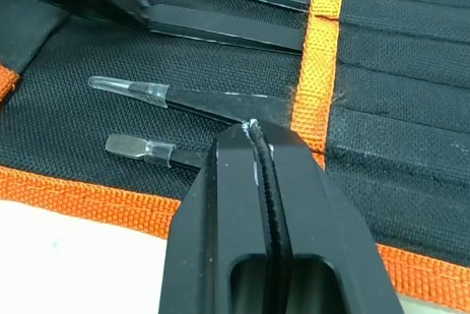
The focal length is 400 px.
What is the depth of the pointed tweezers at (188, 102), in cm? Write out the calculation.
Physical size ~ 5.0 cm
Edges: (119, 95), (288, 114)
Size in pixels = sqrt((288 - 119)**2 + (114 - 95)**2) = 170 px
Depth = focal length * physical size / size in pixels = 400 * 5.0 / 170 = 11.8 cm
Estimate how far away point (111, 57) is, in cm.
12.7
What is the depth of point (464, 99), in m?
0.109
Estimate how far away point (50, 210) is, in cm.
10.5
